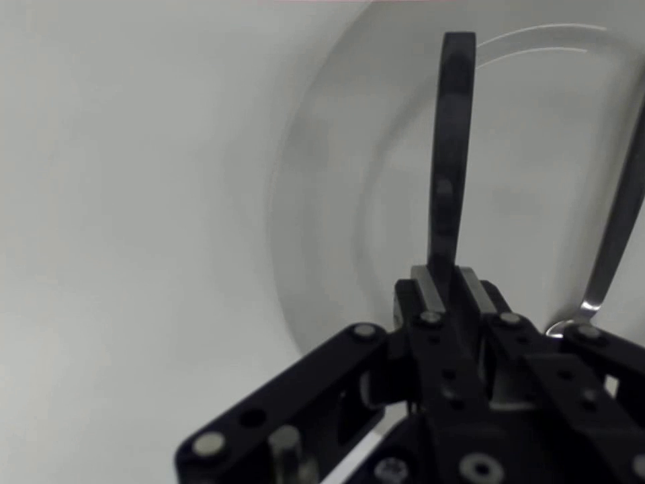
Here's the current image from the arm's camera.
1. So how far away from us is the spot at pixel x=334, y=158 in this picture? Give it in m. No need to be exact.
0.21 m from the camera.
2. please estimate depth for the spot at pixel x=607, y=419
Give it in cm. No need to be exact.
Somewhere near 8 cm.
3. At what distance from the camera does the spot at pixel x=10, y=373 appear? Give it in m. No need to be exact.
0.25 m from the camera.
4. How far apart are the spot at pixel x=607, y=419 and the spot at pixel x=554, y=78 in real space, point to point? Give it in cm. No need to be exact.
It comes to 17 cm.
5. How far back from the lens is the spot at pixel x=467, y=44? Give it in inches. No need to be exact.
It's 6 in away.
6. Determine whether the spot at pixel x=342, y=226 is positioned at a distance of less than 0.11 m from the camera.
No
